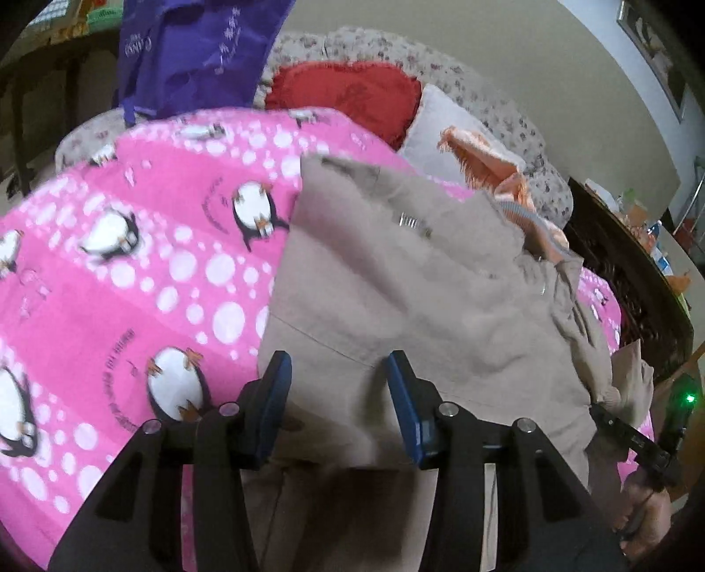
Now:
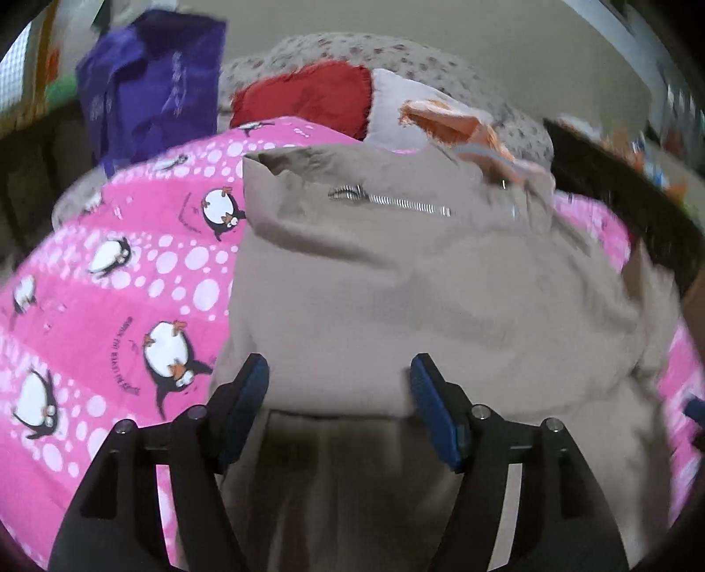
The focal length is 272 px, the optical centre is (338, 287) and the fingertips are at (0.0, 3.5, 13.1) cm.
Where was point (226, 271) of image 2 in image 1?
[254, 296]
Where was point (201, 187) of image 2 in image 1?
[236, 175]
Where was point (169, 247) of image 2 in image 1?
[187, 245]
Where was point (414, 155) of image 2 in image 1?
[470, 204]
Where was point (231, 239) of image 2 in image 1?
[262, 253]
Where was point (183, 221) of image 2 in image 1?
[208, 213]
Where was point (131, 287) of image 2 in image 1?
[135, 289]
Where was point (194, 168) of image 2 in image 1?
[231, 148]
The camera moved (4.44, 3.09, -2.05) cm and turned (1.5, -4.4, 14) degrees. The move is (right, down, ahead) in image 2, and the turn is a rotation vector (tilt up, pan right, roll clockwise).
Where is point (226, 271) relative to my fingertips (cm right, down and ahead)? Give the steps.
Match in image 1: (254, 296)
Lens distortion: too large to triangulate
Depth by eye: about 17.9 cm
Right of the camera: about -7.9 cm
Down from the camera: about -1.2 cm
From the fingertips = (right, down, depth) - fingertips = (-7.9, -1.2, 17.9) - (0.0, 3.5, 13.1) = (-7.9, -4.7, 4.8) cm
Would closing now pinch that exact spot? no
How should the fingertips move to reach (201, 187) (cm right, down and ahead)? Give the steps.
Match in image 1: (236, 175)
Lens distortion: too large to triangulate
Depth by eye: about 21.9 cm
Right of the camera: about -12.9 cm
Down from the camera: about -9.4 cm
From the fingertips = (right, down, depth) - fingertips = (-12.9, -9.4, 21.9) - (0.0, 3.5, 13.1) = (-12.9, -12.9, 8.8) cm
Would closing now pinch that exact spot? no
